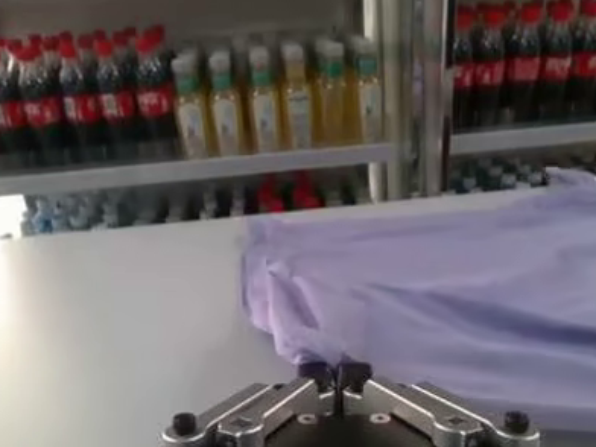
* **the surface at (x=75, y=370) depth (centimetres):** 31.8
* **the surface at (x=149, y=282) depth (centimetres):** 42.0
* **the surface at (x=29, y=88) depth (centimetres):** 96.0
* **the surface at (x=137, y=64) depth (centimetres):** 98.6
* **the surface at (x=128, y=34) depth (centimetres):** 113.9
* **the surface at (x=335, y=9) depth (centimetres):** 128.0
